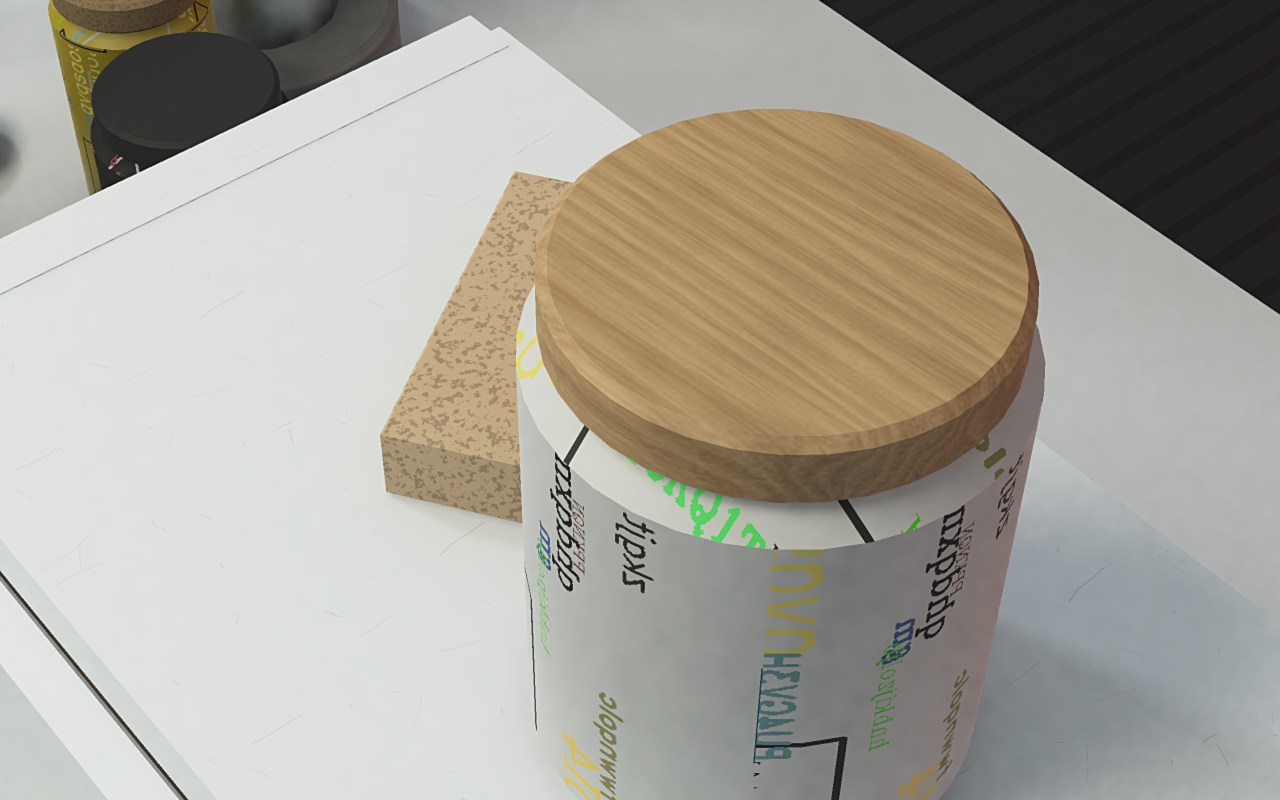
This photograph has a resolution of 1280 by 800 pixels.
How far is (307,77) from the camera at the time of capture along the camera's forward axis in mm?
1061

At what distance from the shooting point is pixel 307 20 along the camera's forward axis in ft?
3.523

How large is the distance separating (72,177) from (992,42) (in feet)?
5.425

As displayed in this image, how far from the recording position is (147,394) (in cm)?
50.1

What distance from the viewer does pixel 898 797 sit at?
1.325ft

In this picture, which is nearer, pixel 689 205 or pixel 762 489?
pixel 762 489

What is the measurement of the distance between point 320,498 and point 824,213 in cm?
16.2

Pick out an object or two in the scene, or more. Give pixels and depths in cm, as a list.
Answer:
- jar (771, 460): 33.1 cm

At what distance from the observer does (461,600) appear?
18.13 inches

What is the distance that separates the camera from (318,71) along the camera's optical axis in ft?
3.487

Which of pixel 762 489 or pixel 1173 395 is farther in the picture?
pixel 1173 395

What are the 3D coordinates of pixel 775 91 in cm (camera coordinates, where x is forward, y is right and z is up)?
(111.1, 6.9, 15.7)

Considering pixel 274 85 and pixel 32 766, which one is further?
pixel 274 85

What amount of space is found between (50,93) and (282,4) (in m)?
0.137

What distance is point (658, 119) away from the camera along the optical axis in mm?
1095

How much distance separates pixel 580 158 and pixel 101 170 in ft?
1.305

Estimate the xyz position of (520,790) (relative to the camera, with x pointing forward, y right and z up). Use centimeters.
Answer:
(42.8, -2.3, -7.6)

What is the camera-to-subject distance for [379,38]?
1085mm
